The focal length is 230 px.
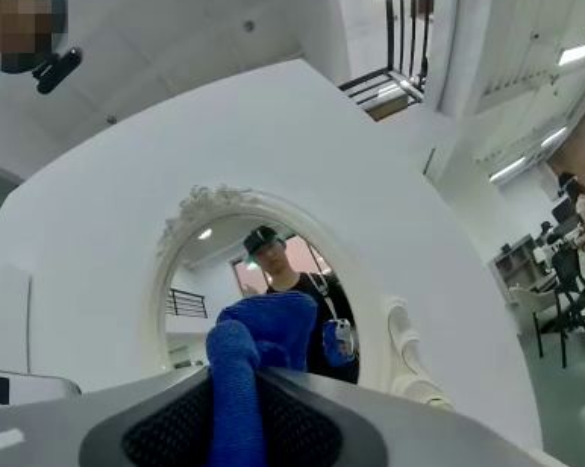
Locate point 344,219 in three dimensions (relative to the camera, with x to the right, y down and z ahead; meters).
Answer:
(0.110, -0.030, 0.490)

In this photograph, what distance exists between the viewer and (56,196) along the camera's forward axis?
0.921m

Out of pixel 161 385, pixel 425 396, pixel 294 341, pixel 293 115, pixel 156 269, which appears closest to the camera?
pixel 161 385

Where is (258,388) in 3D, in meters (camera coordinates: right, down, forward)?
(-0.012, 0.068, 0.087)

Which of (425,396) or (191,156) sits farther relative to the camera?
(191,156)

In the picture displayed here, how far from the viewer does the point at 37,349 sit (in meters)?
0.545

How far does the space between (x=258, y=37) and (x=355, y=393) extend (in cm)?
510.0

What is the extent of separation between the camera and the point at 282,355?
0.101 m

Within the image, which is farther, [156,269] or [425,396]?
[156,269]

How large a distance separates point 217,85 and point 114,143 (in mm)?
619

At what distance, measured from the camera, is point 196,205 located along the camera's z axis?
0.538 m

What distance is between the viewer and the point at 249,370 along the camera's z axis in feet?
0.291

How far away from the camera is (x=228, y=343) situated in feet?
0.309

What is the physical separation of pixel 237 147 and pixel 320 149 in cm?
24.5

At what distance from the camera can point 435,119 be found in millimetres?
2516

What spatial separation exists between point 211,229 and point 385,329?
464mm

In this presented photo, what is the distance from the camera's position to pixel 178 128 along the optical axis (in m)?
0.785
